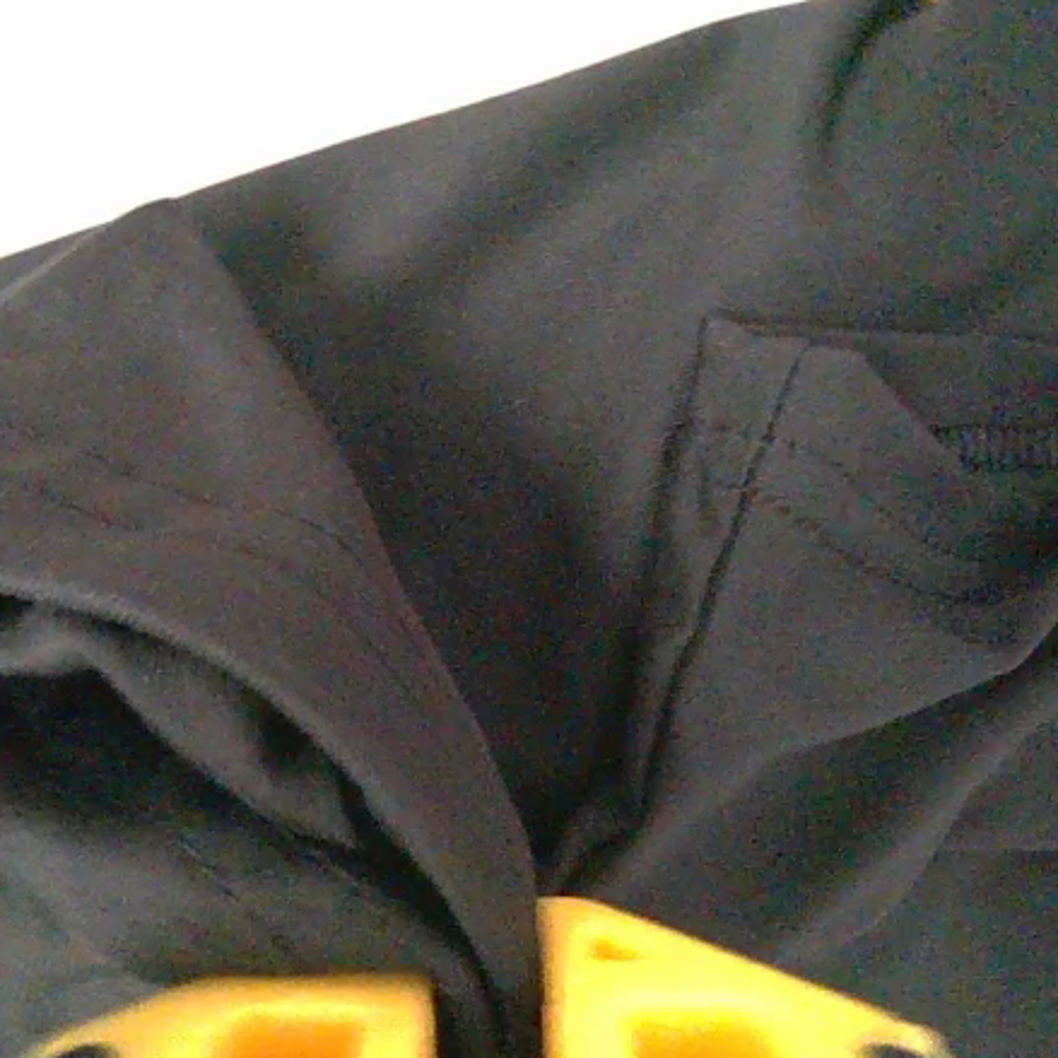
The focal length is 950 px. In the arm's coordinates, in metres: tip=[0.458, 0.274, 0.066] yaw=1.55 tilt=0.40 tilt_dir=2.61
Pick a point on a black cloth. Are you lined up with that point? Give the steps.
Black cloth: pixel (671, 483)
Spot straight below the gripper: (493, 946)
Error right in the image ≈ 0.032 m
Error up in the image ≈ 0.046 m
Image right, in the arm's axes = (cos(yaw), sin(yaw)) = (cos(1.55), sin(1.55)) = (0.021, 1.000)
Image up, in the arm's axes = (-sin(yaw), cos(yaw)) = (-1.000, 0.021)
Move = error right · image right + error up · image up = 0.032 · (0.021, 1.000) + 0.046 · (-1.000, 0.021) = (-0.045, 0.033) m
Target = tip + move = (0.458, 0.274) + (-0.045, 0.033) = (0.413, 0.307) m
Distance to move = √((-0.045)² + 0.033²) = 0.056 m
Lined up (within 0.02 m)? 0.056 ≥ 0.02, so no
